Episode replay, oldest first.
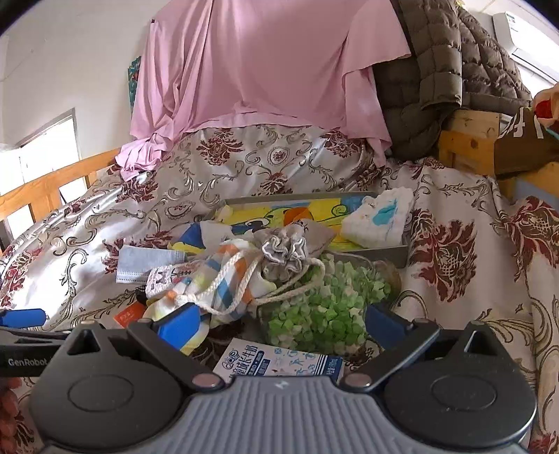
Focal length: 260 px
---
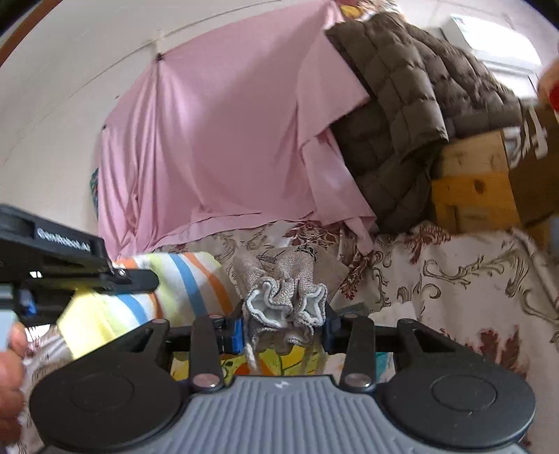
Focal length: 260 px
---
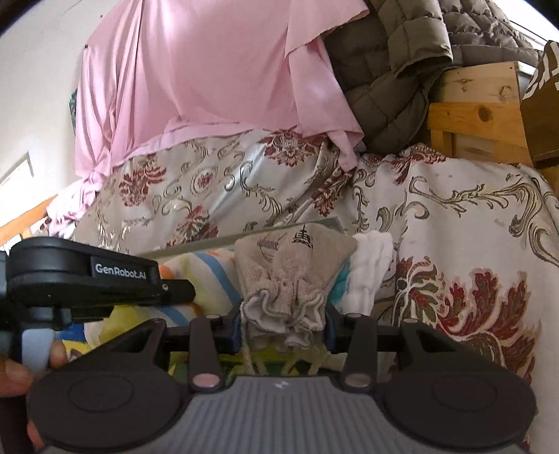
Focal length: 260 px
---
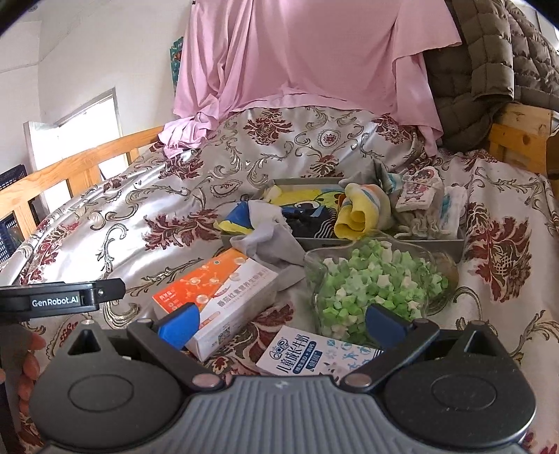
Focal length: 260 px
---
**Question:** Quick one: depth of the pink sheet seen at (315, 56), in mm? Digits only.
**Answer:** 862

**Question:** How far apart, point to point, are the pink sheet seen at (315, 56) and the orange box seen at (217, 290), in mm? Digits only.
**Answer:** 1030

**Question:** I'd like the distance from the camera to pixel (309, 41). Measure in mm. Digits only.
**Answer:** 836

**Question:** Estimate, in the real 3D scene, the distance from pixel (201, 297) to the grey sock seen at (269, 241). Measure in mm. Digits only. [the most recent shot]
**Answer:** 124

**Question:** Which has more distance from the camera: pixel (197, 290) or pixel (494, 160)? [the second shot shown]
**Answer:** pixel (494, 160)

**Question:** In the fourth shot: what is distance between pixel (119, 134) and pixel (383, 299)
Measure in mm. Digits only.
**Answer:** 1775

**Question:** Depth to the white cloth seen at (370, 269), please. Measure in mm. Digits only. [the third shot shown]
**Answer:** 168

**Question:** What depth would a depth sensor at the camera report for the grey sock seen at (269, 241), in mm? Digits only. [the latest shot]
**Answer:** 343

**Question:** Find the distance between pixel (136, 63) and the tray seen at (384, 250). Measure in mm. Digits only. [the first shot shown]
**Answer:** 1466

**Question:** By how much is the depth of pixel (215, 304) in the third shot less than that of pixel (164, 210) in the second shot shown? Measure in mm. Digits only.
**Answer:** 773

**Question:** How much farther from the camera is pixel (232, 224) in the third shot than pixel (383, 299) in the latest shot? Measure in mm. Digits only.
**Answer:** 209

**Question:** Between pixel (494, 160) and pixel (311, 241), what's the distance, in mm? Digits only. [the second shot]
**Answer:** 424

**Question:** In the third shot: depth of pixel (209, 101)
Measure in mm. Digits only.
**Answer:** 780

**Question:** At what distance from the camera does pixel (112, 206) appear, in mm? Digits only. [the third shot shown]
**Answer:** 508

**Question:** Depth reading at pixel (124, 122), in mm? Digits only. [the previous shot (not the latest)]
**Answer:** 778

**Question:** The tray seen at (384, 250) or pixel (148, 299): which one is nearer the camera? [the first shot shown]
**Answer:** pixel (148, 299)

